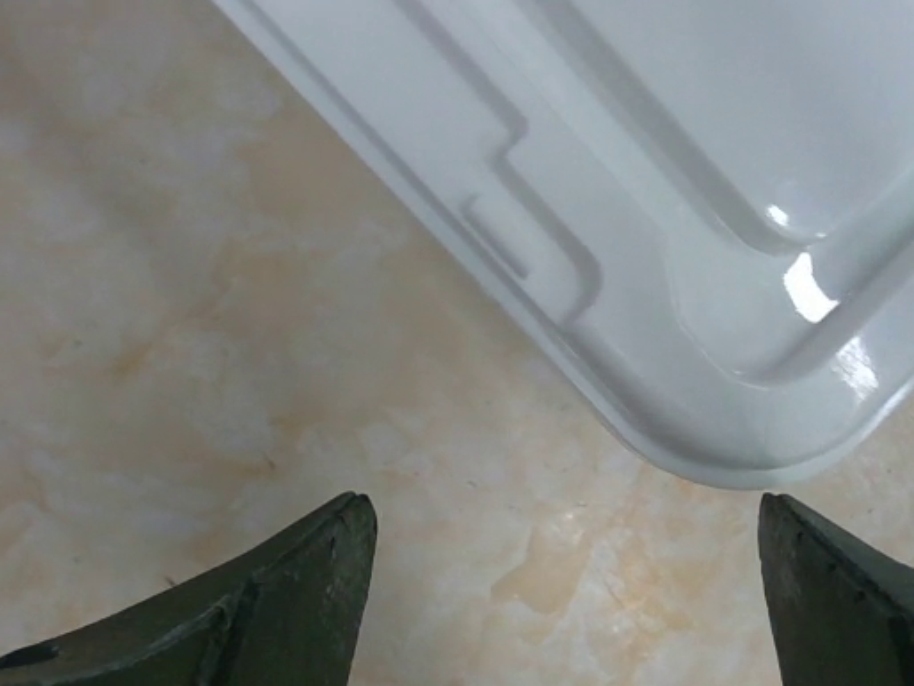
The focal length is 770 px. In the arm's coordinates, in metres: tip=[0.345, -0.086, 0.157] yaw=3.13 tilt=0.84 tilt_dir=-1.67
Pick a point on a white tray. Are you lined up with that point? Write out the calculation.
White tray: pixel (747, 180)
Going straight down, the gripper lands at: (529, 455)
Error right in the picture ≈ 0.030 m
Error up in the picture ≈ 0.060 m
Picture right, in the arm's axes = (cos(yaw), sin(yaw)) = (cos(3.13), sin(3.13)) = (-1.000, 0.012)
Picture up, in the arm's axes = (-sin(yaw), cos(yaw)) = (-0.012, -1.000)
Move = error right * picture right + error up * picture up = 0.030 * (-1.000, 0.012) + 0.060 * (-0.012, -1.000) = (-0.031, -0.060) m
Target = tip + move = (0.345, -0.086) + (-0.031, -0.060) = (0.314, -0.146) m
Distance to move = sqrt((-0.031)^2 + (-0.060)^2) = 0.068 m
Lined up (within 0.02 m)? 0.068 >= 0.02, so no
